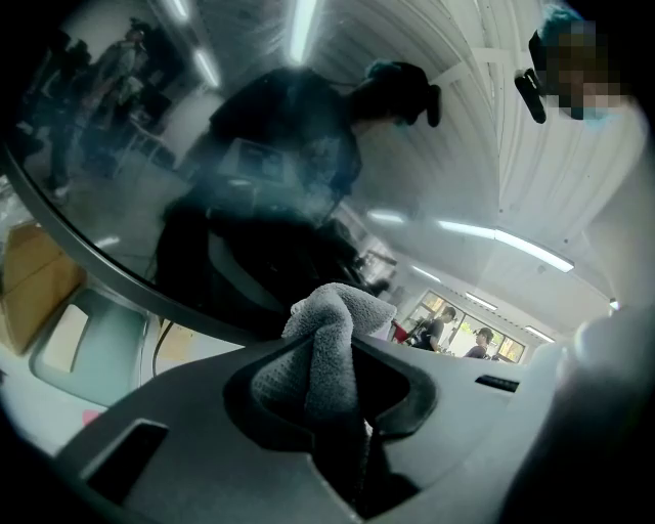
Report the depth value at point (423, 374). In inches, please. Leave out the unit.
2.1
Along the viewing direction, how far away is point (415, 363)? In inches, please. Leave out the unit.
2.5
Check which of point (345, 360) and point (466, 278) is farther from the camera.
point (466, 278)
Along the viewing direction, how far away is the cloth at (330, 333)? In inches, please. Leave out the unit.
3.9
